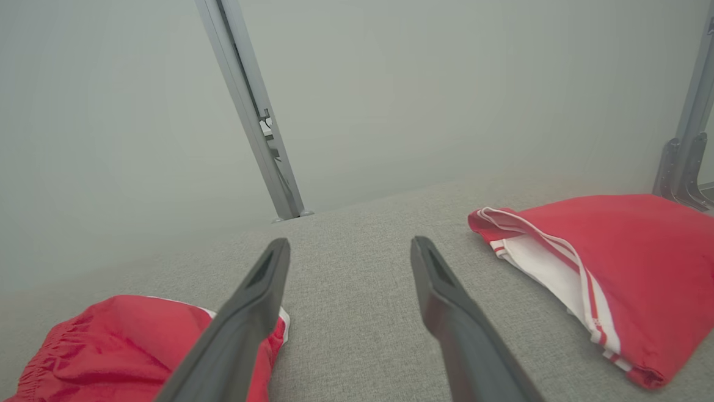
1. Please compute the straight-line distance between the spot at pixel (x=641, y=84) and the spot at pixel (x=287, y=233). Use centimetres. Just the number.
86
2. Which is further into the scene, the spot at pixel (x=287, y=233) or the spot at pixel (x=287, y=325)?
spot at pixel (x=287, y=233)
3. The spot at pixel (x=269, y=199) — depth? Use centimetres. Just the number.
75
